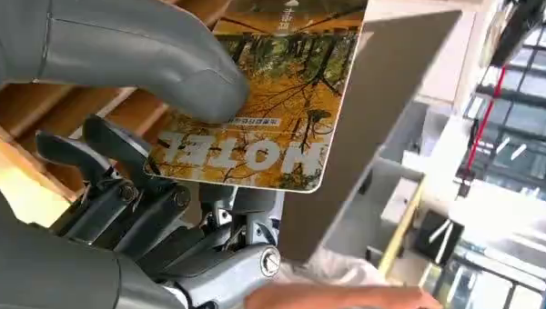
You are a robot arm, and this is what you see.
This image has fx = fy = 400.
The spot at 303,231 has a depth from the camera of 30.9 cm.
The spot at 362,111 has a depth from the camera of 39.3 cm.
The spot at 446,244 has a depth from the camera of 305.2 cm.
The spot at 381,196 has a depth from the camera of 301.5 cm.
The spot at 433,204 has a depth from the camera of 314.6 cm.
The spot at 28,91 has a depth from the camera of 23.2 cm.
